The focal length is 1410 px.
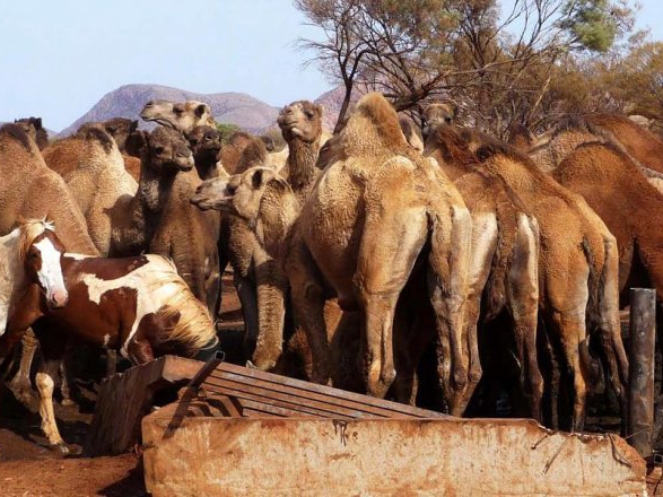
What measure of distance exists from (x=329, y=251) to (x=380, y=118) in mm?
1068

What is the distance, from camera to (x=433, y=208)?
9231 millimetres

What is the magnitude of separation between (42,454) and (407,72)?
20.4m

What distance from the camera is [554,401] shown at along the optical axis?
9675 millimetres

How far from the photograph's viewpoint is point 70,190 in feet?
45.6

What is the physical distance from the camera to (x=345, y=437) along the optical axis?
688 centimetres

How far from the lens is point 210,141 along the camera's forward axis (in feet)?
46.0

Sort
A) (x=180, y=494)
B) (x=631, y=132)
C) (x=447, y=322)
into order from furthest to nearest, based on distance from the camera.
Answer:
(x=631, y=132) > (x=447, y=322) > (x=180, y=494)

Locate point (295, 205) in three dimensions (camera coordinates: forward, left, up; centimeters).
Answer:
(1105, 28, 34)

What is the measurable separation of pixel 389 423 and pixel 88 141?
794cm

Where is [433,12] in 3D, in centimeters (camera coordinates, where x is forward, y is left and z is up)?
(3289, -237, 550)

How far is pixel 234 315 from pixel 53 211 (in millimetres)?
5970

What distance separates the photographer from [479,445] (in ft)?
22.7

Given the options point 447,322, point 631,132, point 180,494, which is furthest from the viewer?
point 631,132

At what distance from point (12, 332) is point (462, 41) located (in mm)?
26089

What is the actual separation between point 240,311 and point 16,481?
11.0 m

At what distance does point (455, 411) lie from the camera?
9099 mm

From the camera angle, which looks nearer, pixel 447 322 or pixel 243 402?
pixel 243 402

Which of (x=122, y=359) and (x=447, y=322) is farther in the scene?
(x=122, y=359)

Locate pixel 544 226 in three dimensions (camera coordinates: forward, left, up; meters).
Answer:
(9.71, -1.47, 0.15)

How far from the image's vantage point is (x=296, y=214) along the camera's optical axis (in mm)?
10936

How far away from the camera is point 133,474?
7399 mm
